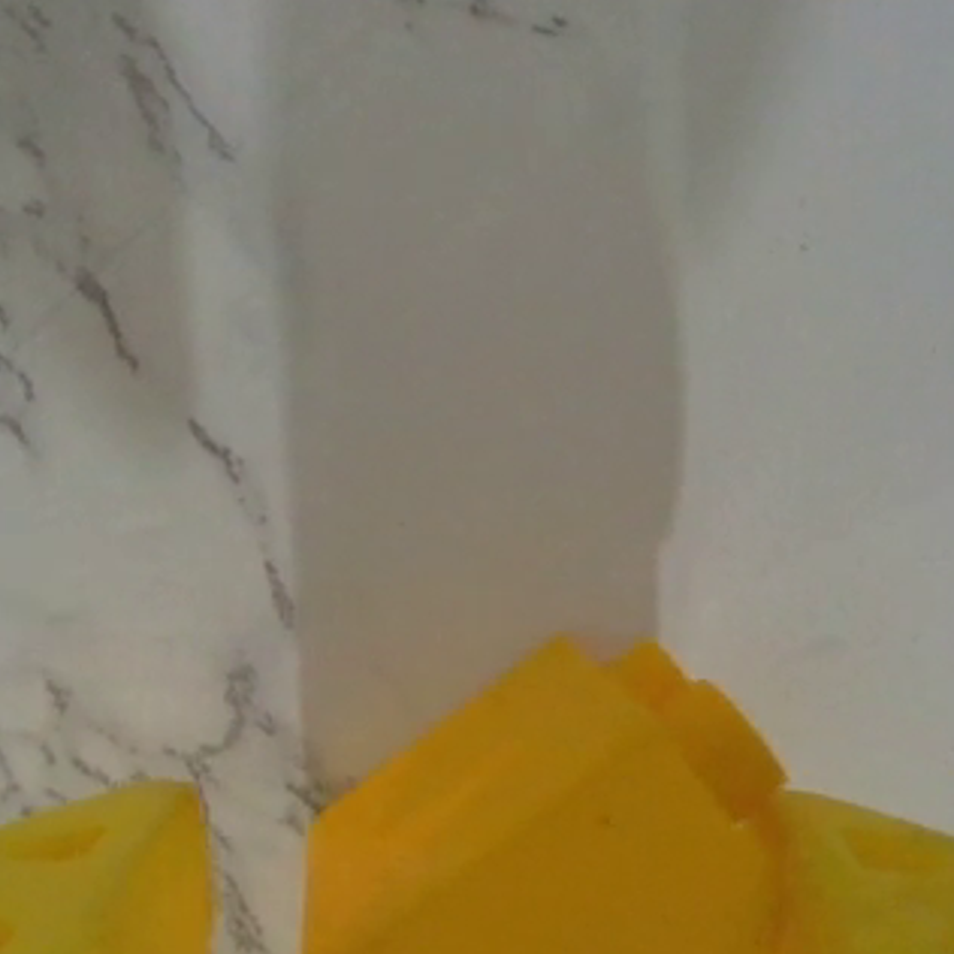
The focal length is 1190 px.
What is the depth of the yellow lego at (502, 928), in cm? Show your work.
Actual size: about 3.2 cm
Edge pixels: (303, 928), (768, 928)
Size in pixels = 768 - 303 = 465 px
Depth = focal length * actual size / size in pixels = 1190 * 3.2 / 465 = 8.2 cm
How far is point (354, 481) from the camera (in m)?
0.104
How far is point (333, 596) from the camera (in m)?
0.104
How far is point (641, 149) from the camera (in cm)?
10.4
